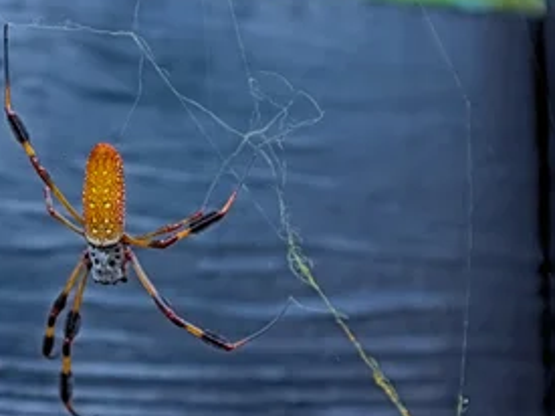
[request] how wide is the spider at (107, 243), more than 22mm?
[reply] yep
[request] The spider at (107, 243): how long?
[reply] The estimated length of the spider at (107, 243) is 78mm.
